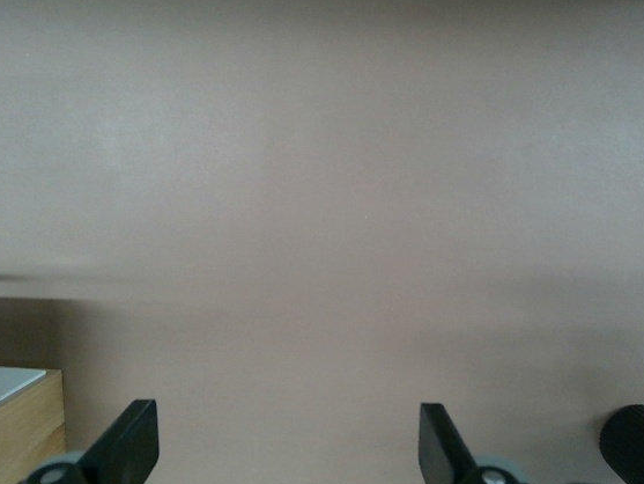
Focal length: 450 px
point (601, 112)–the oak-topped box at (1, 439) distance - 78.1 cm.
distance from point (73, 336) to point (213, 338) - 19.0 cm.
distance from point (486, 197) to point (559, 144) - 10.3 cm.
